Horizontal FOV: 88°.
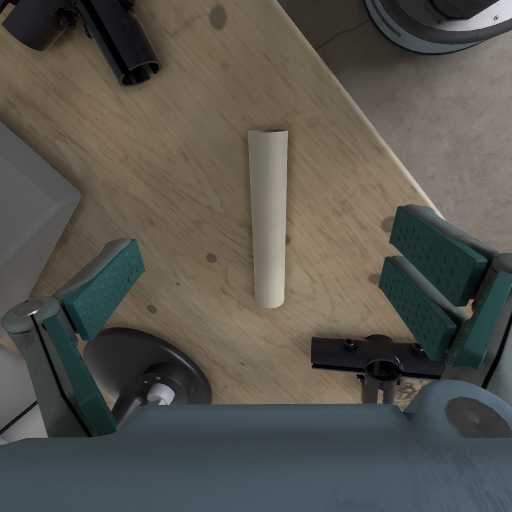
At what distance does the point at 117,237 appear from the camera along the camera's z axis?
28.6 cm

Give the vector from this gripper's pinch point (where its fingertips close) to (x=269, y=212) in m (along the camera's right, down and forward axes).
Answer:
(0.007, -0.031, 0.071)

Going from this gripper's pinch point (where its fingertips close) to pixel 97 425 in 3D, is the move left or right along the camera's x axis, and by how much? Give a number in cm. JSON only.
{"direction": "left", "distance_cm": 4.0}

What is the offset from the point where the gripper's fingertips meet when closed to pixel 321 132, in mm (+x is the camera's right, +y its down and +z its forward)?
(44, -87, 60)

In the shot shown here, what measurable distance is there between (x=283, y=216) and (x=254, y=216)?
2.3 cm

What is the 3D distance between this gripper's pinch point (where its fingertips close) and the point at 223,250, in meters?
0.136

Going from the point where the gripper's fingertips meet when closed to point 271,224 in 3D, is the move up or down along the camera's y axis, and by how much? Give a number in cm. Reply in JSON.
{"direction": "up", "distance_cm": 2.2}

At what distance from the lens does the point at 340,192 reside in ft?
0.683

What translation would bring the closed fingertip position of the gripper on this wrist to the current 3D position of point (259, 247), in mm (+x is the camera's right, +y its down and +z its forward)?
(0, -5, 89)

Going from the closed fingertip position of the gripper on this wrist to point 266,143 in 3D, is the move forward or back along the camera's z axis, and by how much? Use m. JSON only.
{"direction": "forward", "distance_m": 0.047}

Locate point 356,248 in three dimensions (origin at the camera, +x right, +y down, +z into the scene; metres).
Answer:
(0.087, -0.006, 0.228)

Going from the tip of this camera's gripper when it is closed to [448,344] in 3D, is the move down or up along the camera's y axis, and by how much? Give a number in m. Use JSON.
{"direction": "down", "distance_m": 0.034}

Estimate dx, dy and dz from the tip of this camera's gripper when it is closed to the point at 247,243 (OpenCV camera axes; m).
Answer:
(-0.011, -0.010, 0.121)

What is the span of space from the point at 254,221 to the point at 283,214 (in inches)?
0.94

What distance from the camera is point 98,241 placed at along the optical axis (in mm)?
296

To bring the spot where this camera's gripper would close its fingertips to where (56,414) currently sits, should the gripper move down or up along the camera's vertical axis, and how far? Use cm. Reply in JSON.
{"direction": "down", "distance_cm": 3.7}

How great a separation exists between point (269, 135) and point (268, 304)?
144 mm

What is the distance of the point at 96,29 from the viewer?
0.164m

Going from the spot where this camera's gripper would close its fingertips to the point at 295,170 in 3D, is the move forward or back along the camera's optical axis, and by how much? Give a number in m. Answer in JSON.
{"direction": "forward", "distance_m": 0.078}

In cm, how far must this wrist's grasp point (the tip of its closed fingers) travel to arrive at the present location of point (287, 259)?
12.2
